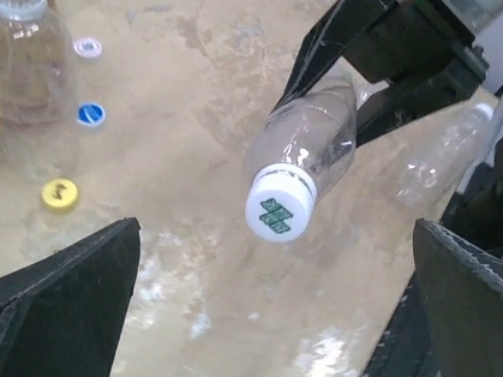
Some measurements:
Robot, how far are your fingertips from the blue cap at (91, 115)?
Estimated at 37.9 cm.

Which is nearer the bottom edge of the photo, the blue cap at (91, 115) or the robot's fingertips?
The robot's fingertips are nearer the bottom of the photo than the blue cap at (91, 115).

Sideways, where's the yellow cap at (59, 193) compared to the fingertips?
Estimate: 20.5 cm to the left.

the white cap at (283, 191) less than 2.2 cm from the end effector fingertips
Nope.

